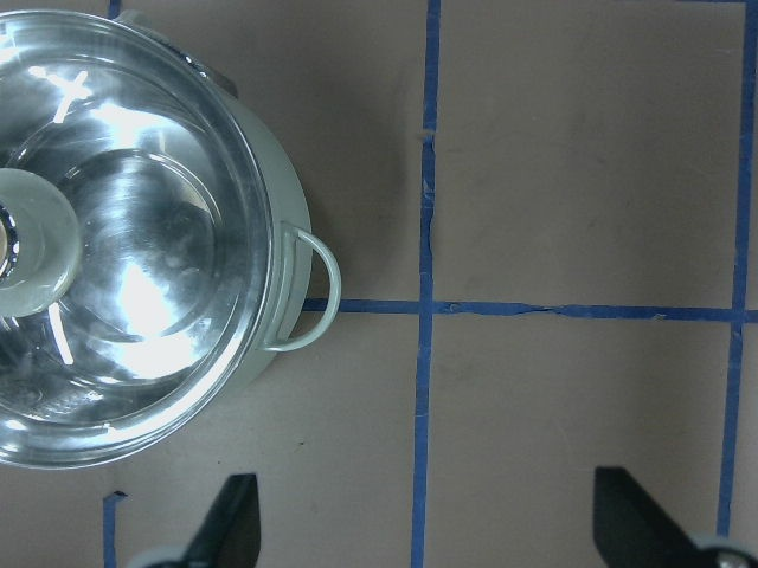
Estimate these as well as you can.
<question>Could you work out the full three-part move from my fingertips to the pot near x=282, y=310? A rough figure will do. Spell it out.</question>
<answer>seven centimetres left, three centimetres up, seventeen centimetres forward</answer>
